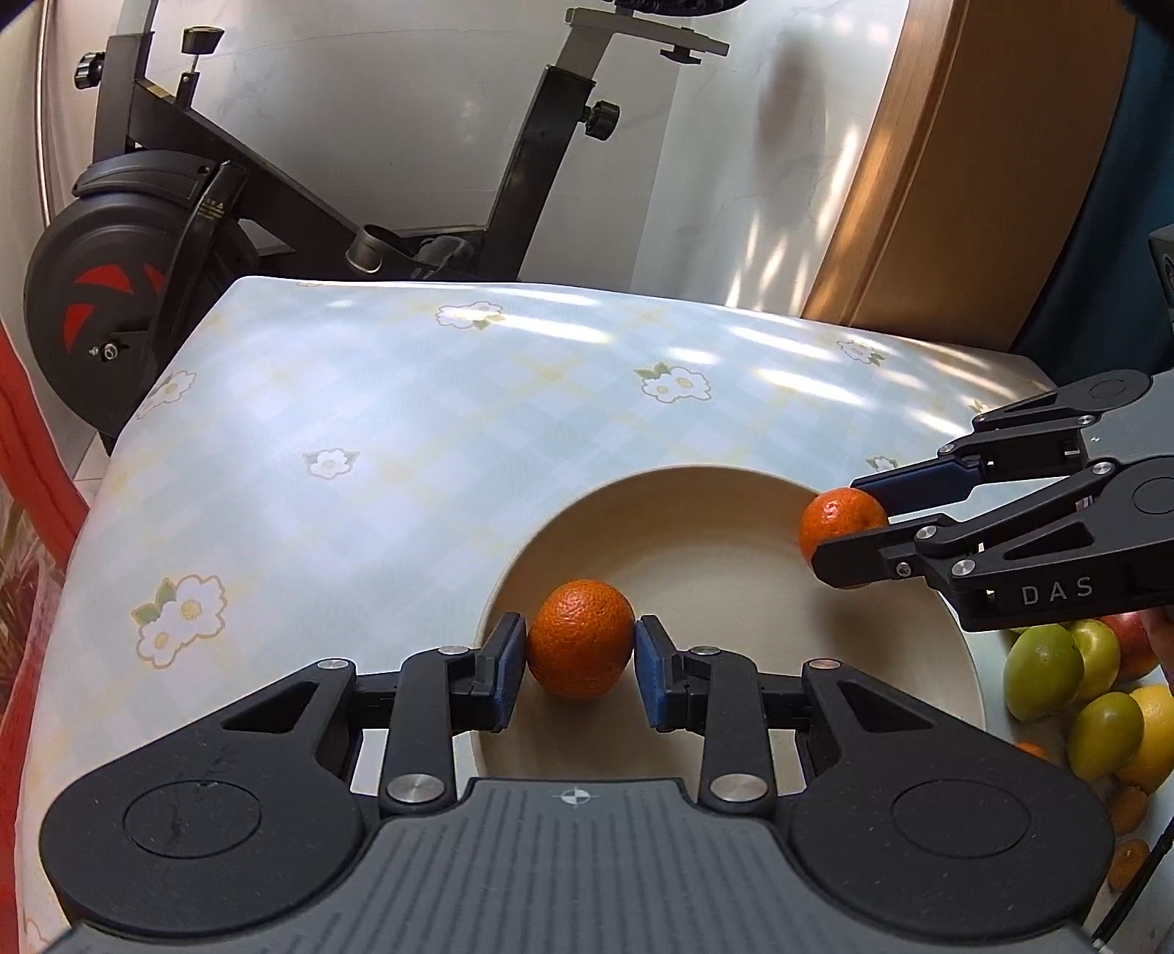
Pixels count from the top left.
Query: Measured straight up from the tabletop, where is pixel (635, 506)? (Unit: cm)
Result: about 2.0 cm
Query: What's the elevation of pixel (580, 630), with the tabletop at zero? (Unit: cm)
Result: about 5.0 cm
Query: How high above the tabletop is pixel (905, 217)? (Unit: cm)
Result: about 11.1 cm
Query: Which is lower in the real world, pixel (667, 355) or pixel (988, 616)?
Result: pixel (667, 355)
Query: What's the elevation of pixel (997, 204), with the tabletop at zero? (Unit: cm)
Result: about 17.0 cm
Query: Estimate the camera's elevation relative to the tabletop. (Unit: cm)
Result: about 17.6 cm
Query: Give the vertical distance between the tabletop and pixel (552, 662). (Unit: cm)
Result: about 4.2 cm
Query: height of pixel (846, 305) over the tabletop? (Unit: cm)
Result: about 0.0 cm
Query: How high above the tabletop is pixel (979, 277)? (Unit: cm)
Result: about 8.0 cm
